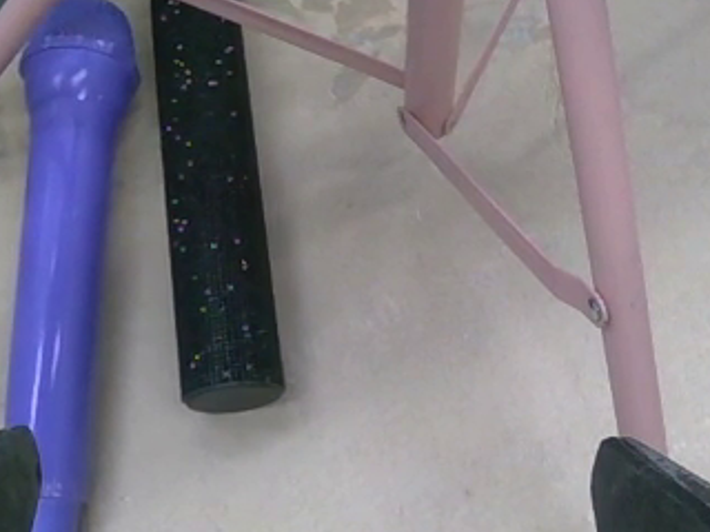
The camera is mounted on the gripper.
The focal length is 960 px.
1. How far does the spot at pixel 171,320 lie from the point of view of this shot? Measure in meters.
about 0.392 meters
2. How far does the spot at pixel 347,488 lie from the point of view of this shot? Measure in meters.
about 0.362 meters
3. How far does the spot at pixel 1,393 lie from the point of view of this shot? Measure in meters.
about 0.381 meters
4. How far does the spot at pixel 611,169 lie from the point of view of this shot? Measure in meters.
about 0.238 meters
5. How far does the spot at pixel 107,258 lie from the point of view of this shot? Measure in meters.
about 0.404 meters
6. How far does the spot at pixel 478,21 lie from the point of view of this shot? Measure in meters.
about 0.453 meters
